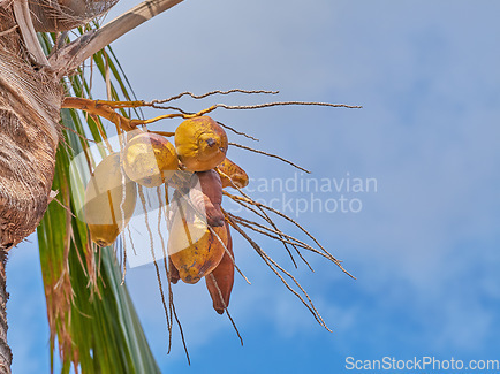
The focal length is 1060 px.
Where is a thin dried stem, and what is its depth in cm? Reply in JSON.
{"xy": [278, 104], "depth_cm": 263.4}
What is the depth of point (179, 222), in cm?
257.5
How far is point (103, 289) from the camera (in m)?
3.614
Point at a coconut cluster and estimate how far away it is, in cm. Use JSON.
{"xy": [186, 206], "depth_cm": 257.9}
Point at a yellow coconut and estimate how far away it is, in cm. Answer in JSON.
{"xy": [108, 201], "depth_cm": 261.7}
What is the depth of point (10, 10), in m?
2.563
